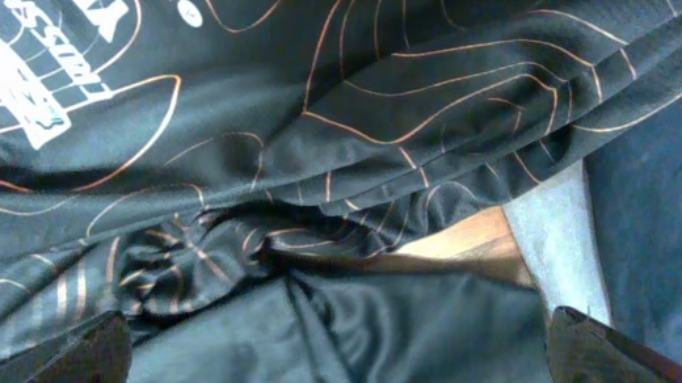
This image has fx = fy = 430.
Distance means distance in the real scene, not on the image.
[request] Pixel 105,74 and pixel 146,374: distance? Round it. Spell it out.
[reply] Fifteen centimetres.
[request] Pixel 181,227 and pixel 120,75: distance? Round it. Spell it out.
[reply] Eight centimetres.
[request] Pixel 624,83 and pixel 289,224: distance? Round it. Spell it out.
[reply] Fifteen centimetres.
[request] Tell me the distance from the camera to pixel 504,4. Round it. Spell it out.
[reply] Eighteen centimetres.
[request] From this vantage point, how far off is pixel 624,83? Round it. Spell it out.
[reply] Sixteen centimetres.
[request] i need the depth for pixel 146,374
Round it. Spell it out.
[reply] Twenty-two centimetres.
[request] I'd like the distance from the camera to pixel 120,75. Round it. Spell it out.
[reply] Twenty centimetres.
